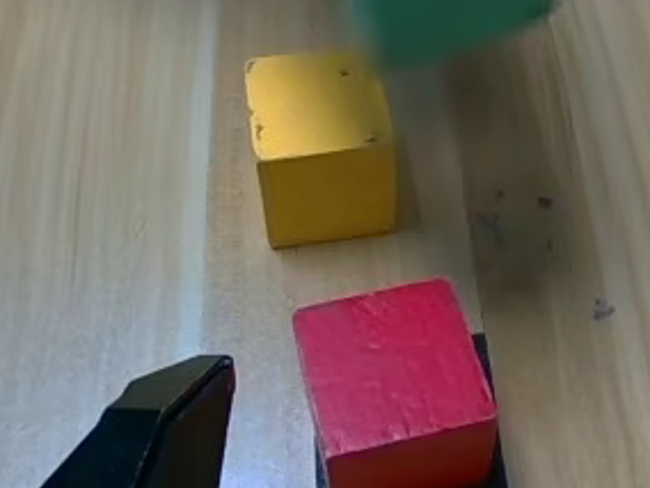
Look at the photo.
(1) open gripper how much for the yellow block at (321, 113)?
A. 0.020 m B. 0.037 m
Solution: B
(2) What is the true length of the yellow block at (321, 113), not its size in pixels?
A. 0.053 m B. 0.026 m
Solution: A
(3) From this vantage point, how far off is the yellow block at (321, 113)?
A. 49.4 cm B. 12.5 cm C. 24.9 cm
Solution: C
